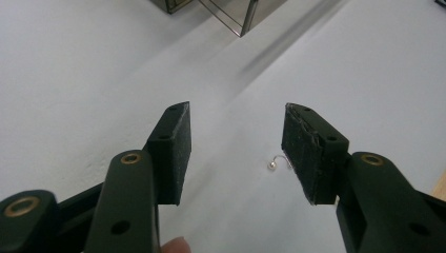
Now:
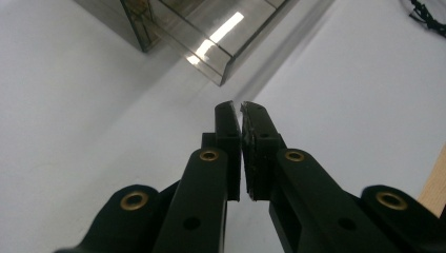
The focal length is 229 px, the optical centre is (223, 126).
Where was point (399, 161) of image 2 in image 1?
[419, 135]
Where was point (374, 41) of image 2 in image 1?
[396, 23]
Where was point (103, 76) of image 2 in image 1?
[128, 31]
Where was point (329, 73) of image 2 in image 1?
[349, 47]
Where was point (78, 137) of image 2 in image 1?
[97, 82]
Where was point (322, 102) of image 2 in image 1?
[340, 73]
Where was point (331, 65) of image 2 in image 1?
[351, 41]
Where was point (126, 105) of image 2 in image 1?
[147, 58]
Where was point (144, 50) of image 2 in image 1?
[169, 11]
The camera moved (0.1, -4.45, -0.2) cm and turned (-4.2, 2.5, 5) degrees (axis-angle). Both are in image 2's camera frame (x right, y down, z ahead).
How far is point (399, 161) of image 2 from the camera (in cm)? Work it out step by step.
Same point in image 1: (419, 135)
Lens distortion: small
Corrected for the turn = (419, 135) rotated by (4.2, -2.5, -5) degrees = (402, 102)
Disparity in y = 102 - 161 = -59 px
Pixels from centre = 102 - 126 = -24 px
Depth = (focal length * move down - pixels from centre * move ahead) / disparity = (229 * (-4.45) - (-24) * (-0.2)) / (-59) = (-1019.05 - 4.8) / (-59) = -1023.85 / (-59) = 17.4 cm
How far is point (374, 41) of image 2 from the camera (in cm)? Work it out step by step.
Same point in image 1: (396, 23)
Lens distortion: small
Corrected for the turn = (396, 23) rotated by (4.2, -2.5, -5) degrees = (377, -9)
Disparity in y = -9 - 41 = -50 px
Pixels from centre = -9 - 126 = -135 px
Depth = (focal length * move down - pixels from centre * move ahead) / disparity = (229 * (-4.45) - (-135) * (-0.2)) / (-50) = (-1019.05 - 27) / (-50) = -1046.05 / (-50) = 20.9 cm
